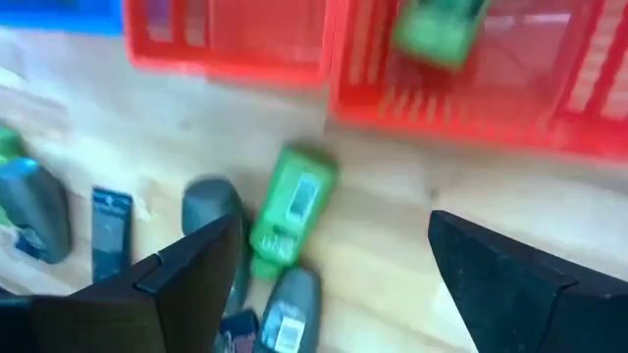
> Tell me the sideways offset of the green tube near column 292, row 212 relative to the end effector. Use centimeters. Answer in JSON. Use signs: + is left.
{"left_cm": 2.3}
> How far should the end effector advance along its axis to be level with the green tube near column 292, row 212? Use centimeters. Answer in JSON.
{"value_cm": 8.6}
